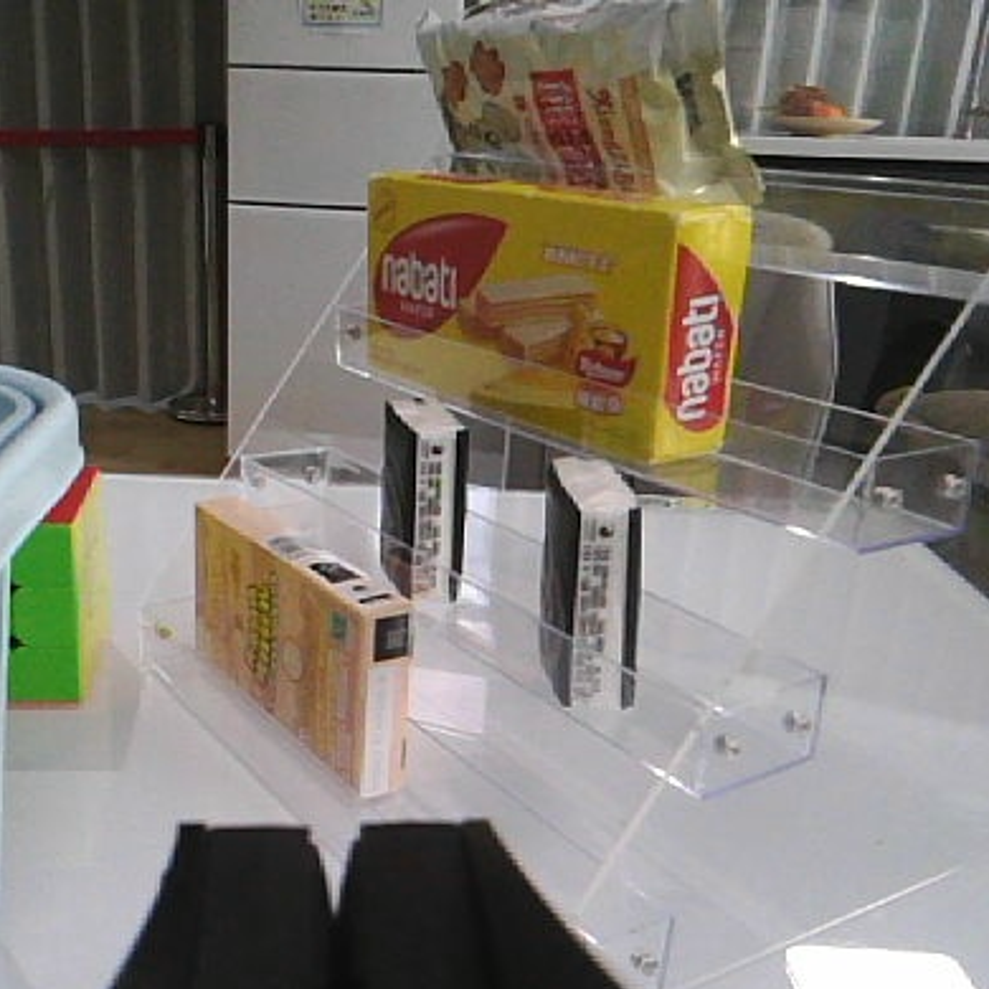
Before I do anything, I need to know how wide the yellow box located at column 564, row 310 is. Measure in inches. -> Probably around 3.6 in.
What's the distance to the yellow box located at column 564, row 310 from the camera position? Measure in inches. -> Somewhere near 19.0 in.
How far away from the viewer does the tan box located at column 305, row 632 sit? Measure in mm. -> 516 mm.
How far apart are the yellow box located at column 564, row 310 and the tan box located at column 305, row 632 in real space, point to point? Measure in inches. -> Roughly 6.5 in.
